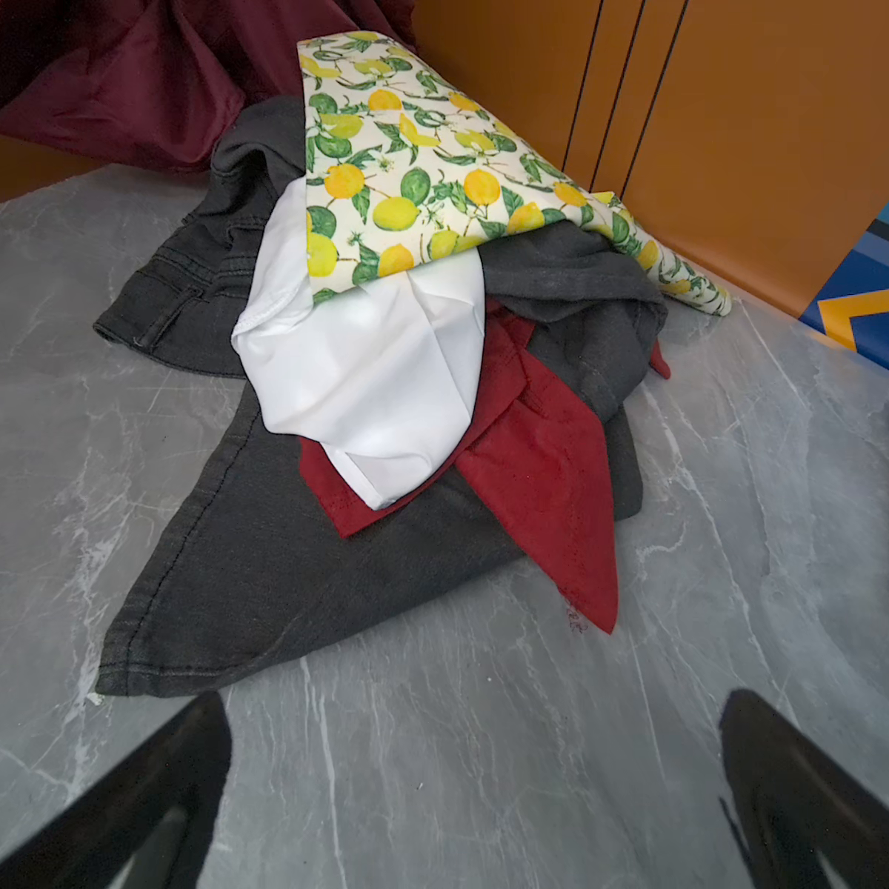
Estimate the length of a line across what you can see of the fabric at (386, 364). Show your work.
Physical span ≈ 14.2 cm
Opposite edges: (247, 306), (475, 401)
Apparent span = √((475 − 247)² + (401 − 306)²) = 247 px
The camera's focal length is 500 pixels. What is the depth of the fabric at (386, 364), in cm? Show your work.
Depth = focal length × physical span ÷ apparent span = 500 × 14.2 ÷ 247 = 28.7 cm
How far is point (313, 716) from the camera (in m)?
0.233
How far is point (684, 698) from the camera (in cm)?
25.3
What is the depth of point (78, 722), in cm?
22.4
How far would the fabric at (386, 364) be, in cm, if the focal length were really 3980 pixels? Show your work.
Depth = focal length × physical span ÷ apparent span = 3980 × 14.2 ÷ 247 = 228.8 cm
